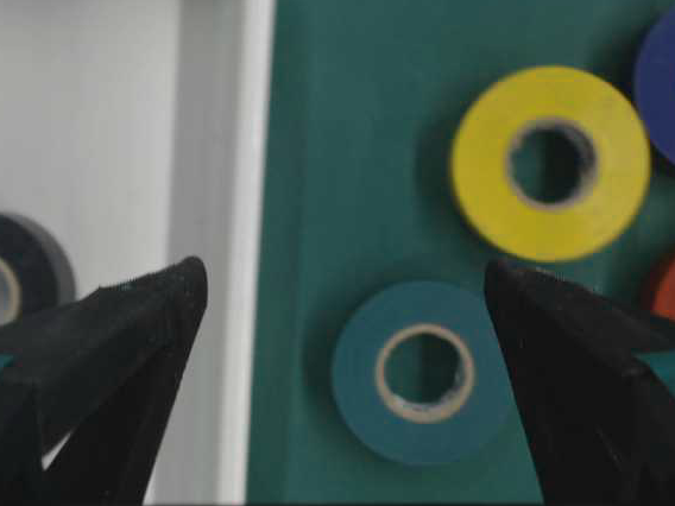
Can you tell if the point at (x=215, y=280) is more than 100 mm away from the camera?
Yes
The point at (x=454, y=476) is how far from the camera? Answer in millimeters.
Depth: 312 mm.
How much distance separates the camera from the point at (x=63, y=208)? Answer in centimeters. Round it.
The camera is 31 cm from the point at (x=63, y=208).
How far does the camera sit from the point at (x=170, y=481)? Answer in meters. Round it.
Depth: 0.31 m.
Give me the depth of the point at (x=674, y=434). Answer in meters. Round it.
Estimated at 0.09 m.
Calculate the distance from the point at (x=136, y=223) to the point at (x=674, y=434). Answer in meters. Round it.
Just about 0.26 m.
